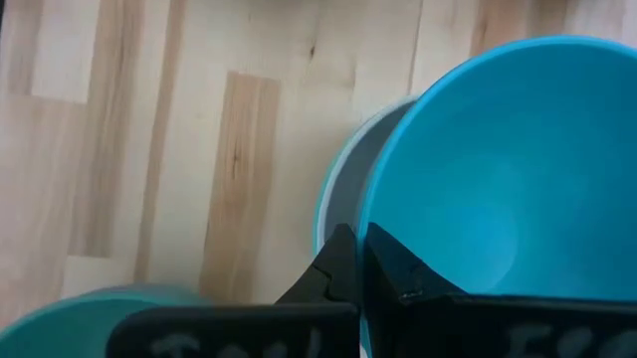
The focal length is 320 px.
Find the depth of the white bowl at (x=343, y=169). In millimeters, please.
227 millimeters
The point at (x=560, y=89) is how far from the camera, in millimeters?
123 millimeters
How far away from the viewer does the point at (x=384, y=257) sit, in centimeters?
7.9 centimeters
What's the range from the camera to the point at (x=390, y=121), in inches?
9.1 inches
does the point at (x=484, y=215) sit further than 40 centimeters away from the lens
No
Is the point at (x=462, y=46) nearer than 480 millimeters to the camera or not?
Yes
